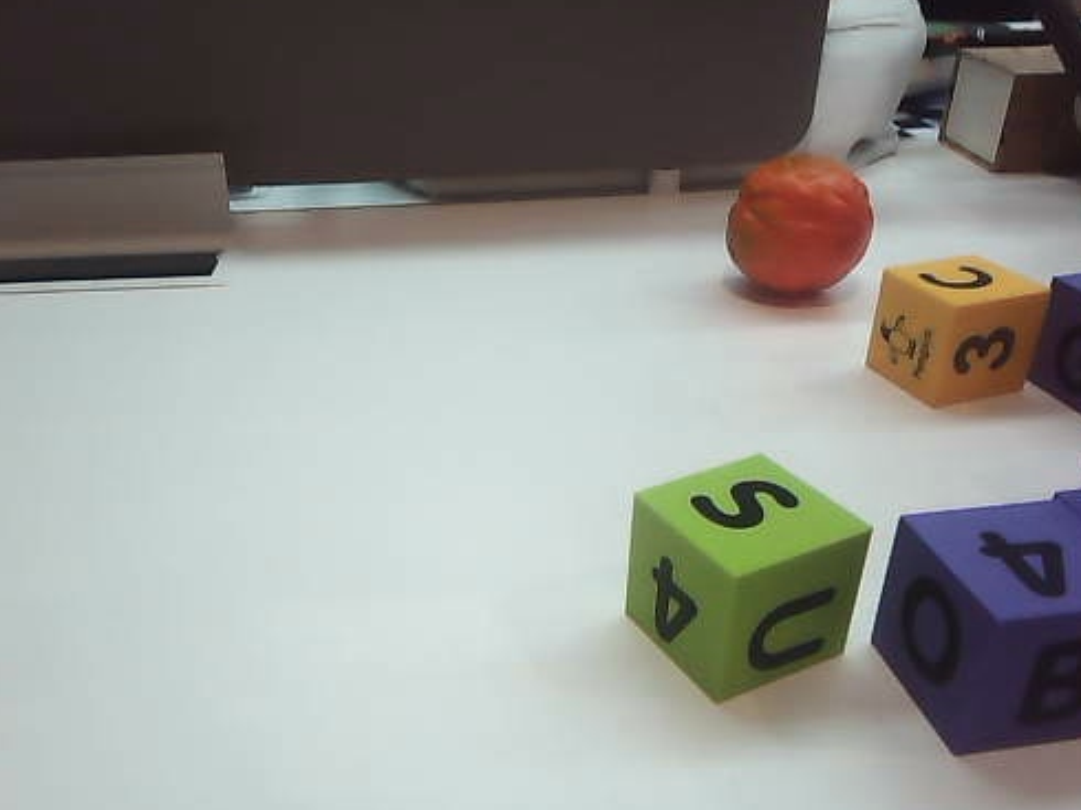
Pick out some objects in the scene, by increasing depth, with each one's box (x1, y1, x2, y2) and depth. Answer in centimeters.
- green letter cube: [627, 455, 871, 702], 28.1 cm
- orange letter cube: [867, 256, 1050, 406], 43.9 cm
- orange-red ball: [726, 154, 874, 294], 53.4 cm

